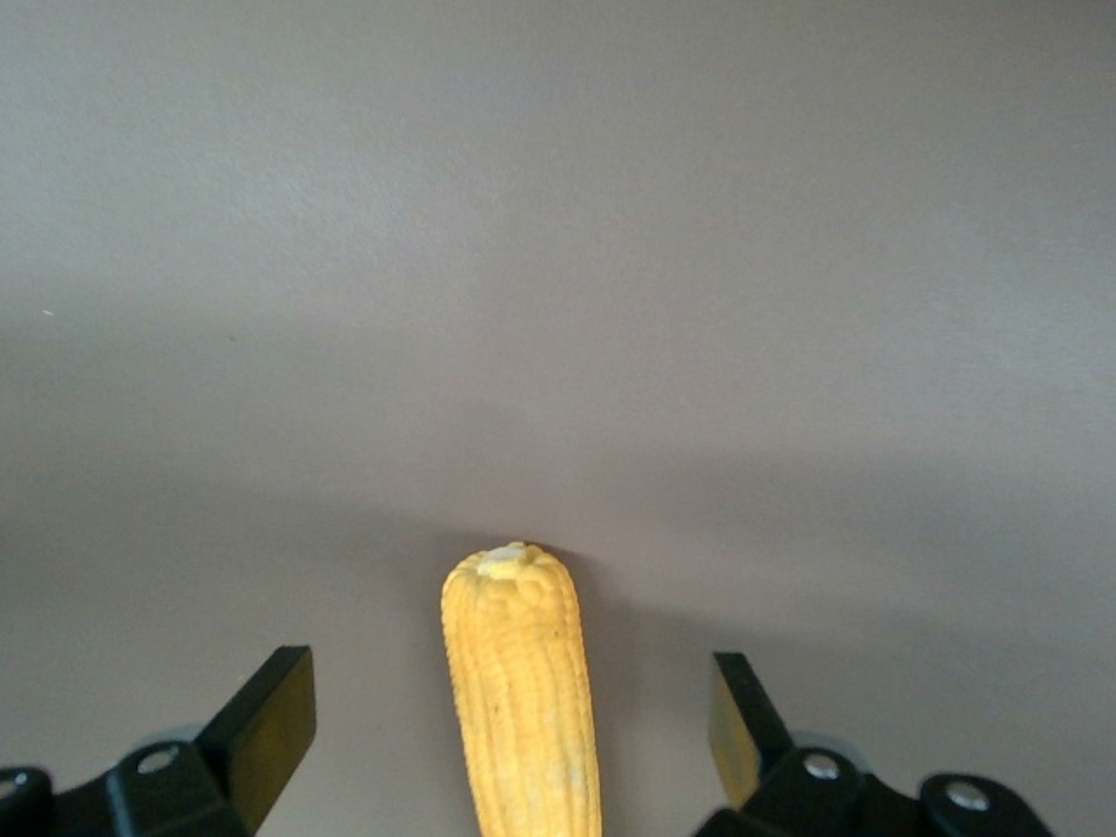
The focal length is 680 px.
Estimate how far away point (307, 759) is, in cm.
29.4
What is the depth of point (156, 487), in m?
0.28
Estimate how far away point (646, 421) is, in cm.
25.9
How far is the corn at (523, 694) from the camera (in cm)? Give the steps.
Actual span ≈ 4.9 cm
Edge pixels: (455, 704), (588, 685)
Span in pixels = sqrt((588 - 455)^2 + (704 - 685)^2) = 134 px
Distance = focal length * actual span / span in pixels = 680 * 4.9 / 134 = 24.9 cm
